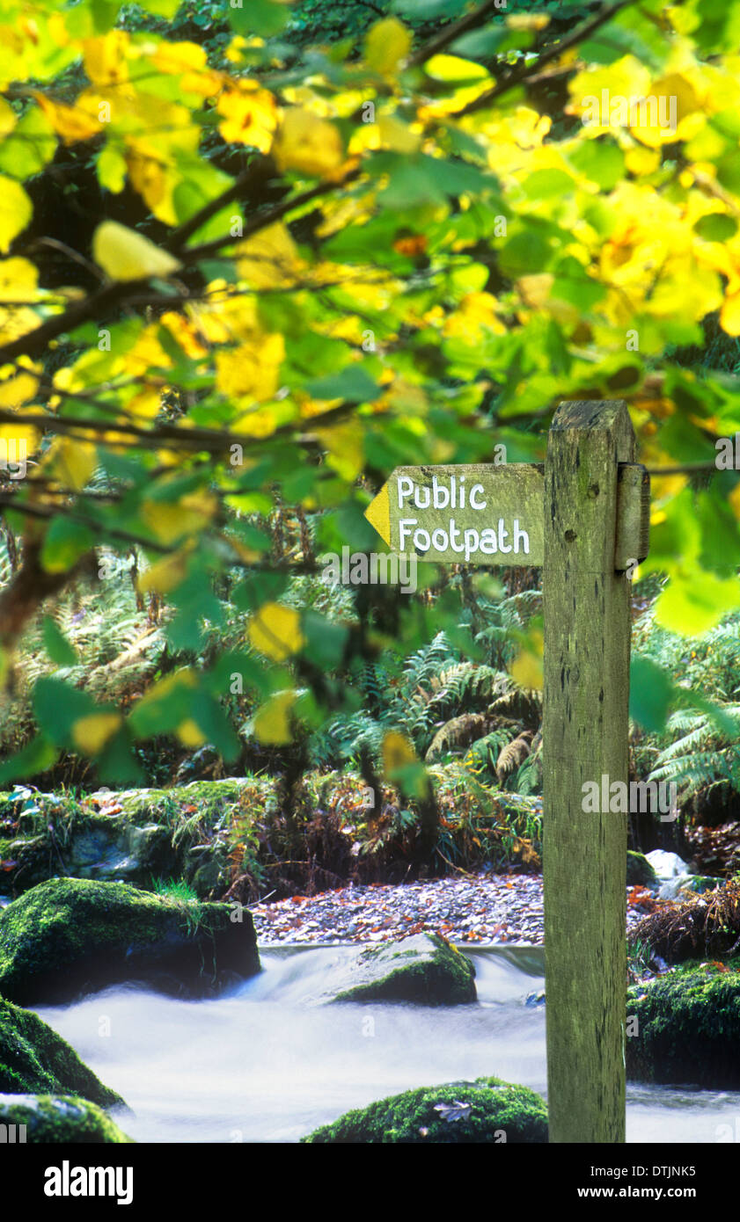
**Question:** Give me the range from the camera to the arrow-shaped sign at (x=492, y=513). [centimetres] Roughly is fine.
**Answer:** It's roughly 182 centimetres from the lens.

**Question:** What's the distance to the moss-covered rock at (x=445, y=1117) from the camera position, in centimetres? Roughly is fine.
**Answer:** Maybe 242 centimetres.

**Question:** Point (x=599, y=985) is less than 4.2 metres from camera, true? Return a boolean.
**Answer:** true

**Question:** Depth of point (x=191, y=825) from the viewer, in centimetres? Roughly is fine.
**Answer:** It's 343 centimetres away.

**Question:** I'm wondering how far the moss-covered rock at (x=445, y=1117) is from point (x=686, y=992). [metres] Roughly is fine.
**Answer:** Best guess: 0.66 metres.

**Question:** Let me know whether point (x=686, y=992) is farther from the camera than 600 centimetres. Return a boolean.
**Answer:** false

